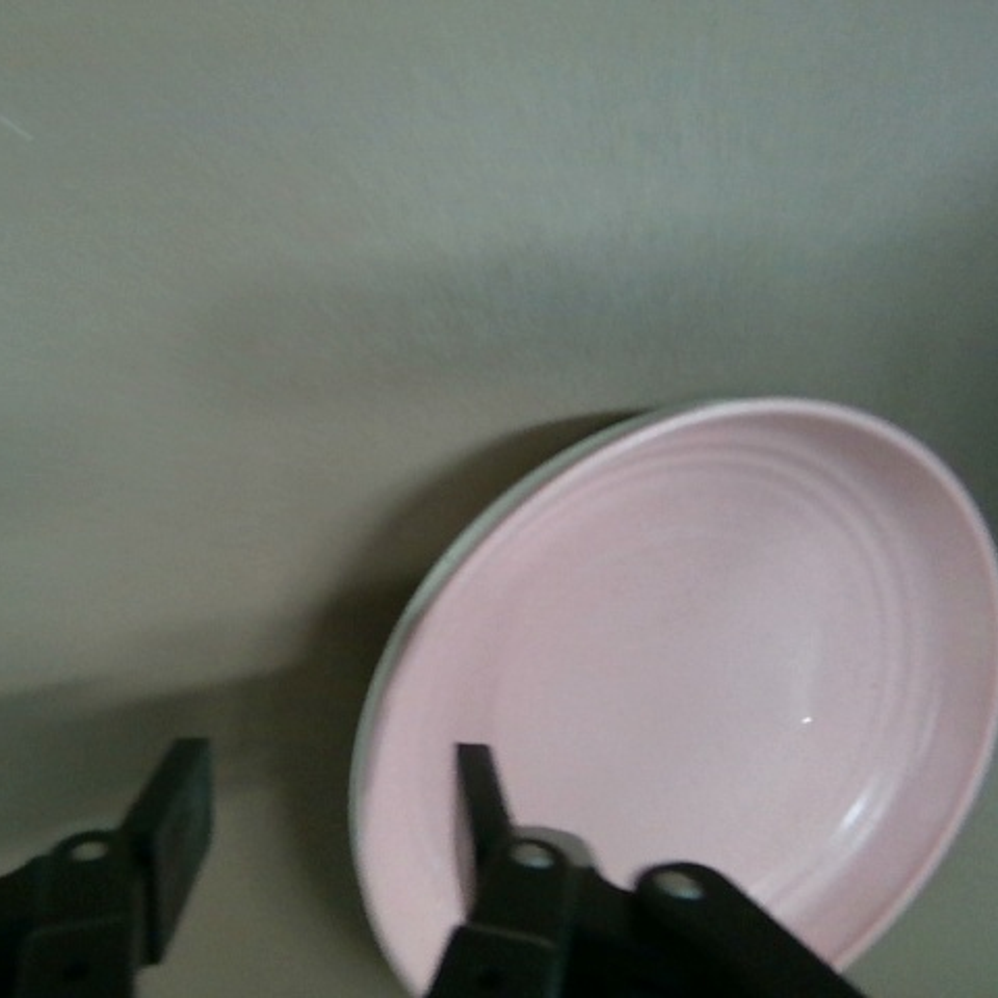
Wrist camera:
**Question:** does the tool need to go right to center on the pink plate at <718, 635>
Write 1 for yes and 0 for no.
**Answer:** 1

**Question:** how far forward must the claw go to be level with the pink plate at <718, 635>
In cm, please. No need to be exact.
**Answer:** Approximately 7cm.

